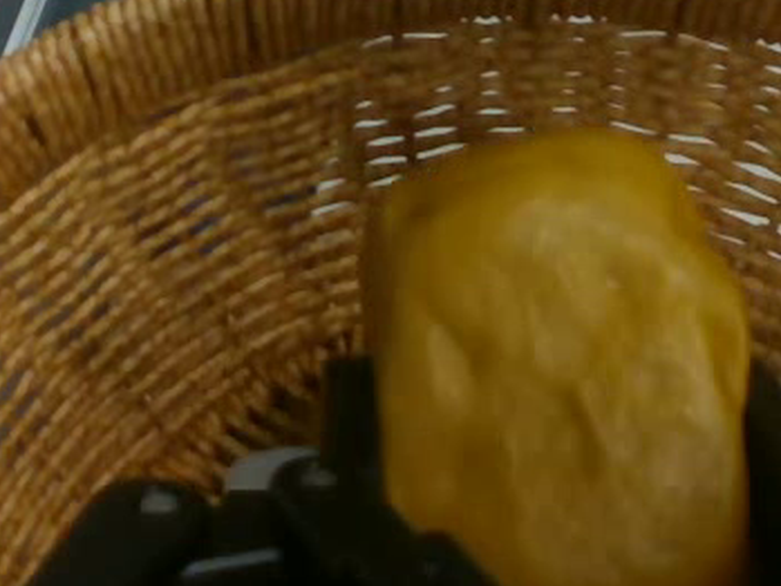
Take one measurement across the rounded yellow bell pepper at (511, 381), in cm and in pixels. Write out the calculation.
Actual span ≈ 4.2 cm
Edges: (377, 381), (746, 381)
Apparent span = 746 - 377 = 369 px
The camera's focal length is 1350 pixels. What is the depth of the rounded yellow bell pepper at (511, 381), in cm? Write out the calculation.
Distance from the camera = focal length * actual span / apparent span = 1350 * 4.2 / 369 = 15.4 cm
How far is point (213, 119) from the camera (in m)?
0.238
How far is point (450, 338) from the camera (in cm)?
15.6
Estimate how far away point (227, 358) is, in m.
0.256
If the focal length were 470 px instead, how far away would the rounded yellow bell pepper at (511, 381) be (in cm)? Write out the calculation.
Distance from the camera = focal length * actual span / apparent span = 470 * 4.2 / 369 = 5.3 cm
